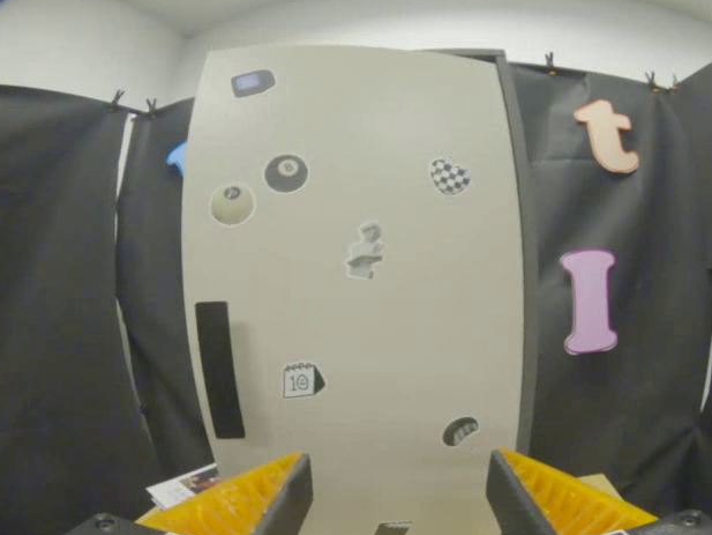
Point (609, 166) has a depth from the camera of 79.4 centimetres.
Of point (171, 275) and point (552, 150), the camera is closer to point (552, 150).
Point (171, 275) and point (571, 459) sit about 132.9 centimetres from each other.
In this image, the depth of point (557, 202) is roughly 81.9 centimetres.
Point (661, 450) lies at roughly 68.4 centimetres from the camera.
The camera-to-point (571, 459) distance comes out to 75.7 centimetres.
